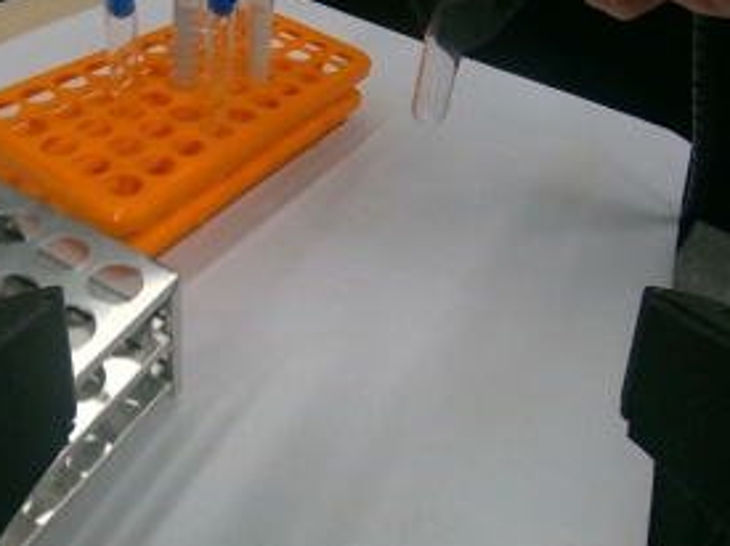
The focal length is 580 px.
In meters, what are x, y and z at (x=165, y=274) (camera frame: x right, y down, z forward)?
(-0.070, 0.001, 0.197)

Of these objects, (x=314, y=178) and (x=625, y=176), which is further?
(x=625, y=176)

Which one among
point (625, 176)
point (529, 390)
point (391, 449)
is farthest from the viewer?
point (625, 176)

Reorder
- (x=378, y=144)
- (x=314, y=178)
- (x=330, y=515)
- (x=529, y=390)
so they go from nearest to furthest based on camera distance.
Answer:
(x=330, y=515) < (x=529, y=390) < (x=314, y=178) < (x=378, y=144)

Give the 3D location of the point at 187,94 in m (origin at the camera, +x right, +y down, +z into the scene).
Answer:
(-0.104, -0.104, 0.324)

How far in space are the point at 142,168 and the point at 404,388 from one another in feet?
0.55

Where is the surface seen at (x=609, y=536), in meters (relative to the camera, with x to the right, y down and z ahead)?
(0.100, 0.110, 0.253)

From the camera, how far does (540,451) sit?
273 millimetres

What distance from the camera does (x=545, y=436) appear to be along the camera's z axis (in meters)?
0.28

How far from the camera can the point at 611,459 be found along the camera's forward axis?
11.02 inches

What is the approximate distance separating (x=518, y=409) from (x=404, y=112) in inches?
10.21

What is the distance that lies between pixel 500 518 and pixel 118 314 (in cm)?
17.4

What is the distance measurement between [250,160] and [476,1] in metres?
0.17

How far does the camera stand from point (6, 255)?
0.604ft

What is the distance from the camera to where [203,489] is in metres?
0.22

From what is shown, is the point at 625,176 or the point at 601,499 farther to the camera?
the point at 625,176

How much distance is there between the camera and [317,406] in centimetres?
26.0

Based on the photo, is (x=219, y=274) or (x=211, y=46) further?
(x=219, y=274)

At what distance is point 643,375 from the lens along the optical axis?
0.285 feet

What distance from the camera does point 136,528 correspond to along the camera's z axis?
205 mm

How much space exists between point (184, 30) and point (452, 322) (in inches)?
8.47

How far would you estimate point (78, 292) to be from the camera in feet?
0.59

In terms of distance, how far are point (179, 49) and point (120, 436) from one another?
0.21 meters
